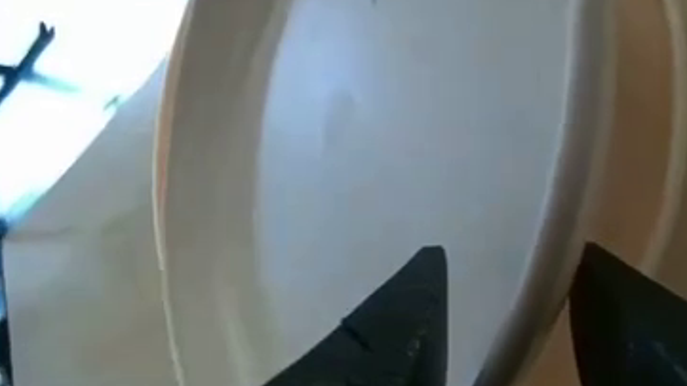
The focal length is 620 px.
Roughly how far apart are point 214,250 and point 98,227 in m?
0.13

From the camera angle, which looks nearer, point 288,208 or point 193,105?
point 288,208

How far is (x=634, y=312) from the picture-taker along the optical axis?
0.07 meters

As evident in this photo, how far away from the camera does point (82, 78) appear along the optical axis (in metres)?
2.79

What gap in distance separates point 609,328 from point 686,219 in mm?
63

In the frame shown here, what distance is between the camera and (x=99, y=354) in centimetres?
30.5

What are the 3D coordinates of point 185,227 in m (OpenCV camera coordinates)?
(-0.051, 0.011, 0.217)

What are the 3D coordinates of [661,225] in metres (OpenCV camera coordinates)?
(0.070, 0.007, 0.127)

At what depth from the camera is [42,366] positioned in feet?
1.13

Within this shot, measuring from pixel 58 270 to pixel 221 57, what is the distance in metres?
0.18

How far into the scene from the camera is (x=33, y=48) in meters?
3.21

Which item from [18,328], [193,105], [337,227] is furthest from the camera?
[18,328]

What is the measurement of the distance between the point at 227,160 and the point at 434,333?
0.490 ft

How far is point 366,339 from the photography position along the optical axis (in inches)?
2.80

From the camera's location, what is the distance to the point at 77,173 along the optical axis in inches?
13.24

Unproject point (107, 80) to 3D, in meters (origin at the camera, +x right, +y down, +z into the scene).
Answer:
(-0.925, -0.453, 2.641)

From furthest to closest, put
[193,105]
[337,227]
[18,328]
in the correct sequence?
[18,328] → [193,105] → [337,227]

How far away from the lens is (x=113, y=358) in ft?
0.97

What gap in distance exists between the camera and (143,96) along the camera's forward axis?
29.6cm

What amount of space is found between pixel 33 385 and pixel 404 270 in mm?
317

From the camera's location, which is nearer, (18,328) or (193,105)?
(193,105)

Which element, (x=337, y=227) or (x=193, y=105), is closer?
(x=337, y=227)
